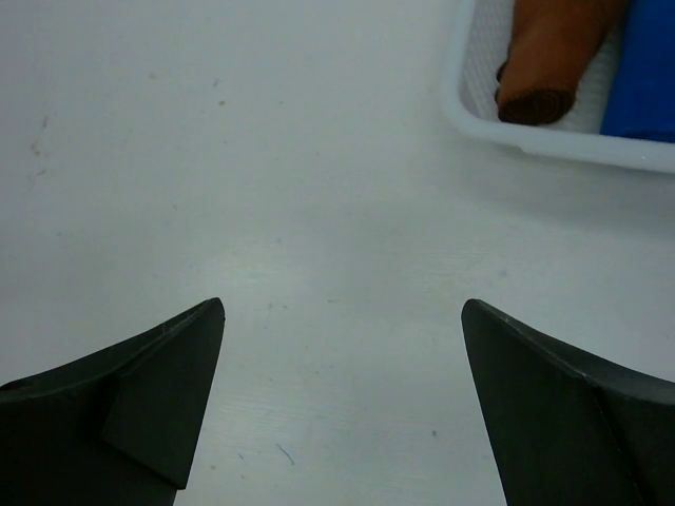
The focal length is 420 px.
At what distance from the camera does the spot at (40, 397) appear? That's 6.2cm.
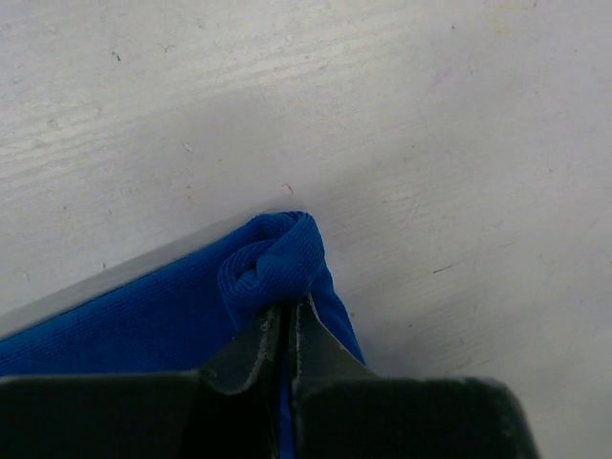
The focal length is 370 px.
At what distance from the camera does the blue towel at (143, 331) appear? That's 15.0cm.
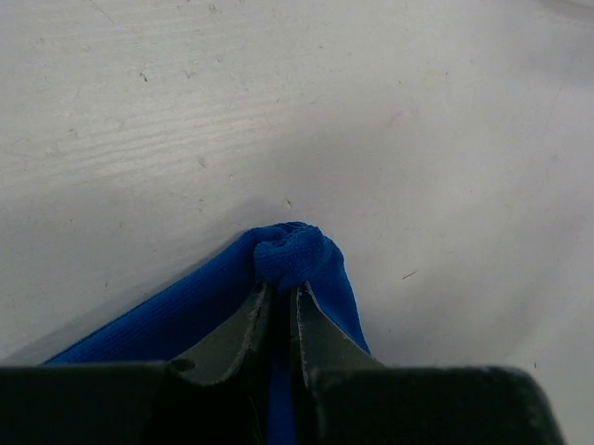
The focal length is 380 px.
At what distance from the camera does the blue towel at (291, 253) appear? That's 13.9cm.
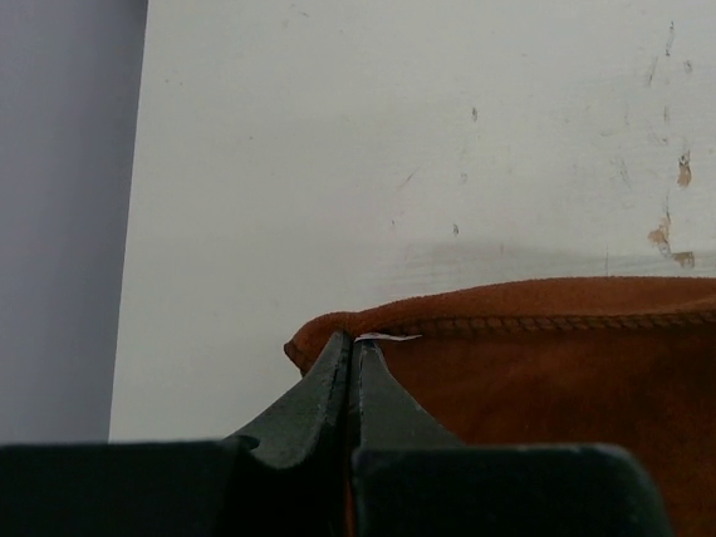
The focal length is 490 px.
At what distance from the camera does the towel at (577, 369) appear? That's 20.5cm.
